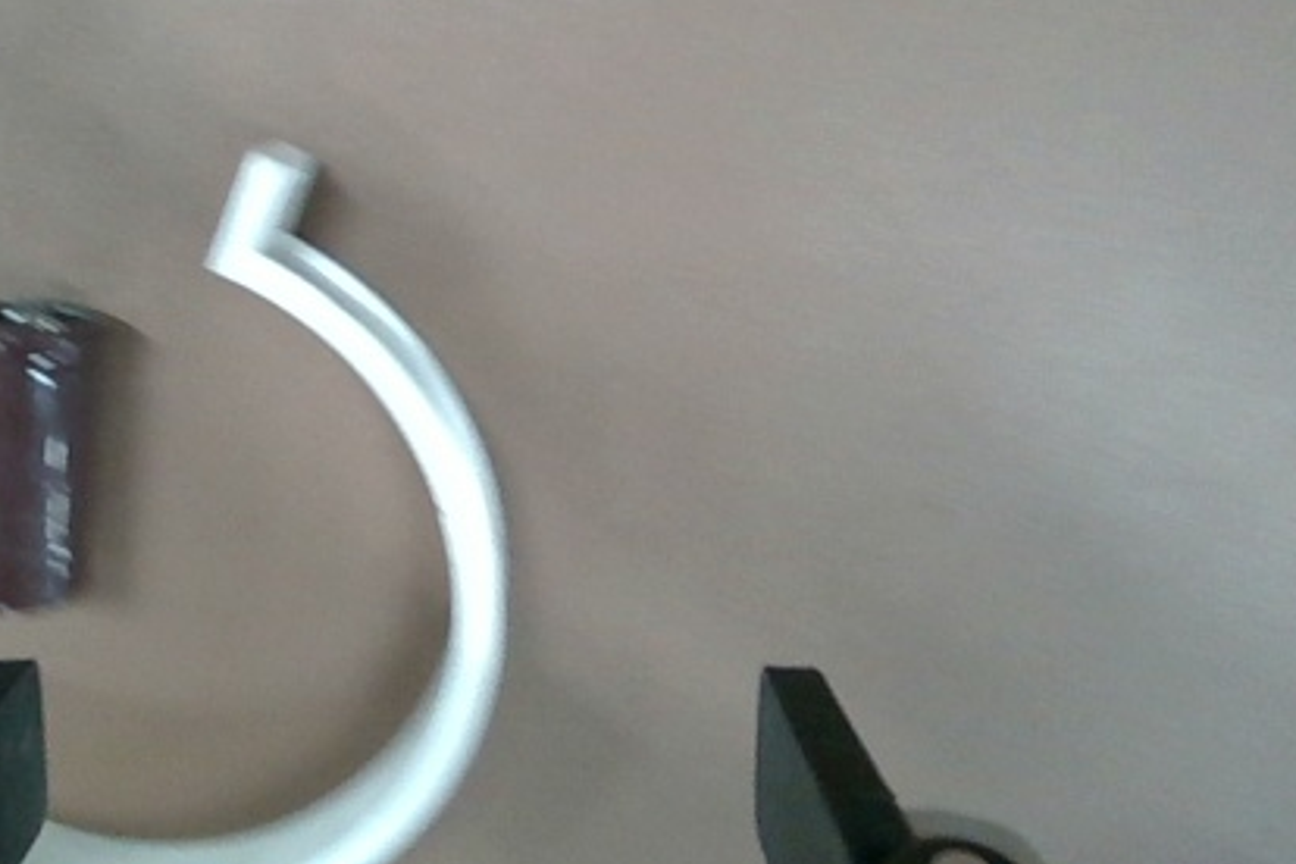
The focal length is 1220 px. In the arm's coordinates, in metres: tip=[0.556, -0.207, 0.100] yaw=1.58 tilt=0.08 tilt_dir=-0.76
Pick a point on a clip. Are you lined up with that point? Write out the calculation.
Clip: at (474, 546)
Where the gripper would land: (447, 521)
Offset right in the picture ≈ 0.006 m
Offset up in the picture ≈ -0.006 m
Picture right, in the arm's axes = (cos(yaw), sin(yaw)) = (cos(1.58), sin(1.58)) = (-0.009, 1.000)
Picture up, in the arm's axes = (-sin(yaw), cos(yaw)) = (-1.000, -0.009)
Move = offset right · picture right + offset up · picture up = 0.006 · (-0.009, 1.000) + (-0.006) · (-1.000, -0.009) = (0.006, 0.006) m
Target = tip + move = (0.556, -0.207) + (0.006, 0.006) = (0.562, -0.201) m
Length of the move = √(0.006² + 0.006²) = 0.008 m
Lined up (within 0.02 m)? 0.008 < 0.02, so yes
